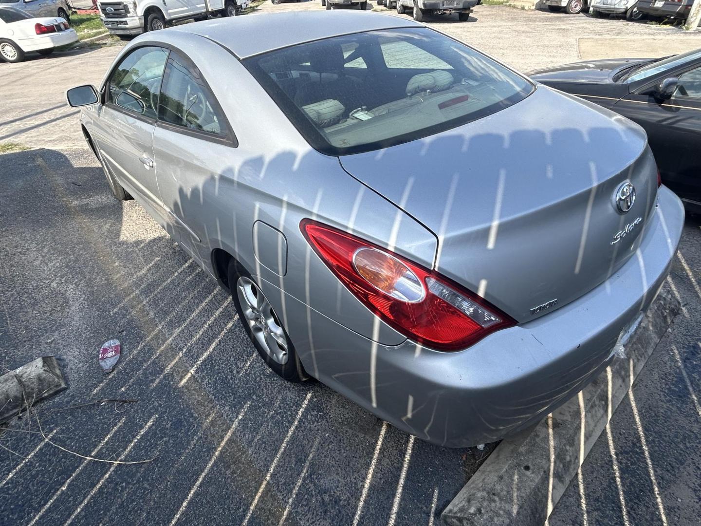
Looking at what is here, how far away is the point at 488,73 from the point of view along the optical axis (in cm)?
250

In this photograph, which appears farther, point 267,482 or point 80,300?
point 80,300

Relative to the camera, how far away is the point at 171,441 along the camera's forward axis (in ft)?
7.14

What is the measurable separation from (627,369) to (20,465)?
2.92 meters

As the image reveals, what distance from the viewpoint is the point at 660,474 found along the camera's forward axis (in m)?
1.92

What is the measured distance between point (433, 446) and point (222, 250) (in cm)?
136

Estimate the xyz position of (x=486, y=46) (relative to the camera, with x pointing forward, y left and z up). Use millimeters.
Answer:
(10508, -3074, 4878)

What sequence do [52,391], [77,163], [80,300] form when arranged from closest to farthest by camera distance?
[52,391] < [80,300] < [77,163]

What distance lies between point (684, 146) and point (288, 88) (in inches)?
116

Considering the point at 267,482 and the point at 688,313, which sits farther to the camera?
the point at 688,313

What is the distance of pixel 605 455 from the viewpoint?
200cm

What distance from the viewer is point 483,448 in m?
2.07

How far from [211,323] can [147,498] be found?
1.13 m

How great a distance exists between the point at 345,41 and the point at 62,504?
8.29 feet

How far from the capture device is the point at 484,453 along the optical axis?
205cm

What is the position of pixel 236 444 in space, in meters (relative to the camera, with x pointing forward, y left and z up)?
(2.14, 0.53, -0.84)

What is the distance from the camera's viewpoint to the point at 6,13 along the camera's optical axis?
12.3m

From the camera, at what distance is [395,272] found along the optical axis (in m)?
1.46

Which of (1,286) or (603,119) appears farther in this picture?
(1,286)

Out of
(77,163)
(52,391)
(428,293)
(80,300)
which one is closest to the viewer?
(428,293)

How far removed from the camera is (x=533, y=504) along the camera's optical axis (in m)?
1.77

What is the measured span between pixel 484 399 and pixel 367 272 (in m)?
0.54

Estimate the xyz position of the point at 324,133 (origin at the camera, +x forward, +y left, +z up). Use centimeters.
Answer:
(191, 11, 53)
